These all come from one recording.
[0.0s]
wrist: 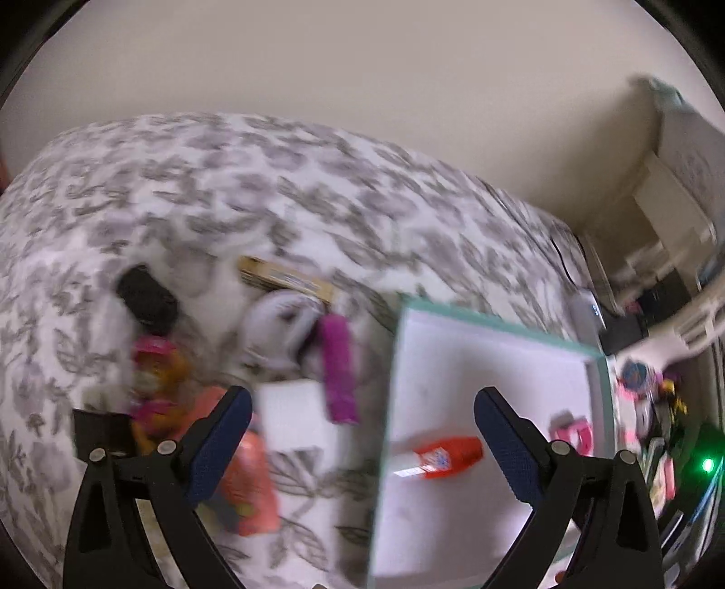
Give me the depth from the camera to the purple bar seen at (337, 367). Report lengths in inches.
The depth of the purple bar seen at (337, 367) is 7.7 inches.
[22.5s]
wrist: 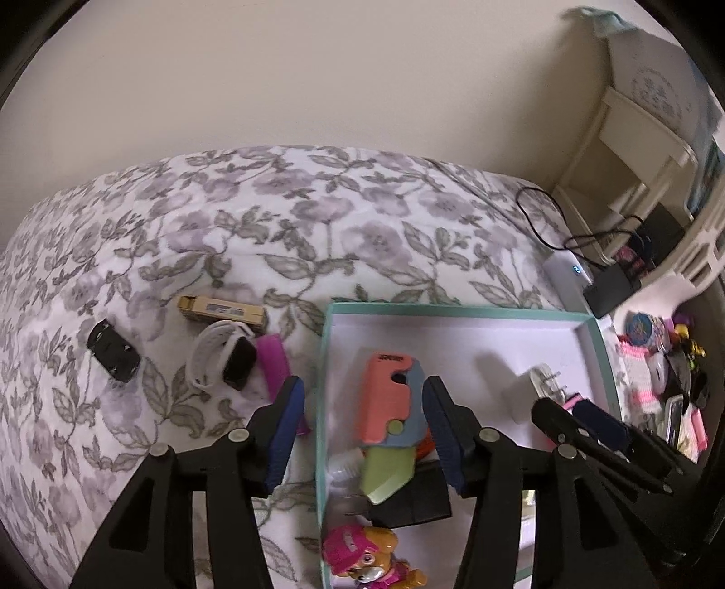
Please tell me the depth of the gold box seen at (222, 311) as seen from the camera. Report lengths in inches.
Looking through the camera, the gold box seen at (222, 311) is about 8.0 inches away.
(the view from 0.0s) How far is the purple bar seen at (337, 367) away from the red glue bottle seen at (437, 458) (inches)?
The distance separating the purple bar seen at (337, 367) and the red glue bottle seen at (437, 458) is roughly 3.8 inches.
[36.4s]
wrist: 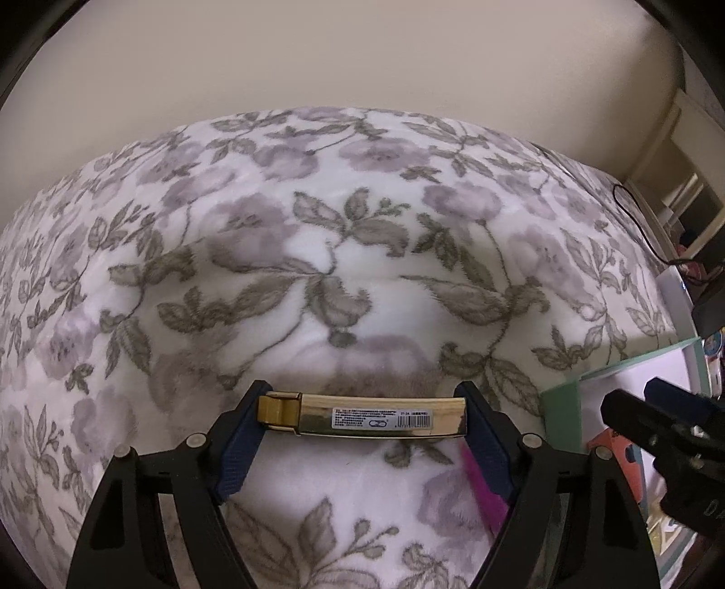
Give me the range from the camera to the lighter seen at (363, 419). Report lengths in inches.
The camera sees the lighter seen at (363, 419) at a depth of 3.8 inches.
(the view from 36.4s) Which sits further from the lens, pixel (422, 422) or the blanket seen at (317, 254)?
Measured from the camera, the farther of the blanket seen at (317, 254) and pixel (422, 422) is the blanket seen at (317, 254).
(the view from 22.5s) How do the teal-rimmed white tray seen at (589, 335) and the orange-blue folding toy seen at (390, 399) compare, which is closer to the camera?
Between the orange-blue folding toy seen at (390, 399) and the teal-rimmed white tray seen at (589, 335), the nearer to the camera turns out to be the orange-blue folding toy.
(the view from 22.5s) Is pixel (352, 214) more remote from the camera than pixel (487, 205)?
No.
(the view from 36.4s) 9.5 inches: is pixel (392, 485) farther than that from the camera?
No.
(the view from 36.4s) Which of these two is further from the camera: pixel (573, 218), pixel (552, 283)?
Comparing pixel (573, 218) with pixel (552, 283), the object at greater depth is pixel (573, 218).
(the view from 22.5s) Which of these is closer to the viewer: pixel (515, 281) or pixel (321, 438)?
Between pixel (515, 281) and pixel (321, 438), the one that comes first in depth is pixel (321, 438).
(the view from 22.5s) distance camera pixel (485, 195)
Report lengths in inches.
The distance between the lens and pixel (485, 195) is 13.9 inches.
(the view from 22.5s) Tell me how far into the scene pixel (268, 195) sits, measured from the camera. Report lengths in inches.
Relative to the camera, pixel (268, 195) sits at a depth of 12.0 inches.
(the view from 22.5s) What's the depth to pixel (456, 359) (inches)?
The distance between the camera and pixel (456, 359) comes out to 8.8 inches.
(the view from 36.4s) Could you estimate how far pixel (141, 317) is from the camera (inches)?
The scene depth at pixel (141, 317) is 5.1 inches.
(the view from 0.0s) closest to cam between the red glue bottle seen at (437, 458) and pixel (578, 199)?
In the depth comparison of the red glue bottle seen at (437, 458) and pixel (578, 199), the closer one is the red glue bottle seen at (437, 458).
